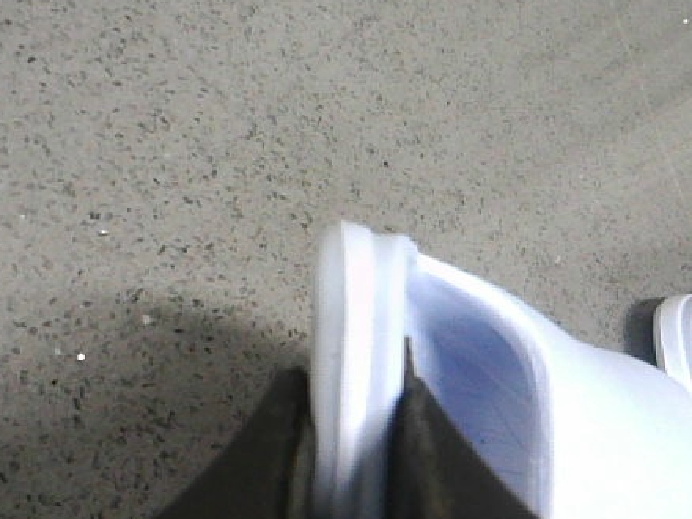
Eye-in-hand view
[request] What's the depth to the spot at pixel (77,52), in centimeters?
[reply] 24.0 centimeters
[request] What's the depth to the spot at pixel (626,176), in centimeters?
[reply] 45.0 centimeters
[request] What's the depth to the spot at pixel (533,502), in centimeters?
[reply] 14.9 centimeters
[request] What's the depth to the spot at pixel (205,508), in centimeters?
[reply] 8.0 centimeters
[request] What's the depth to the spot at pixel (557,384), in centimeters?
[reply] 15.7 centimeters
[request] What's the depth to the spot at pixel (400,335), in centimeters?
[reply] 12.2 centimeters
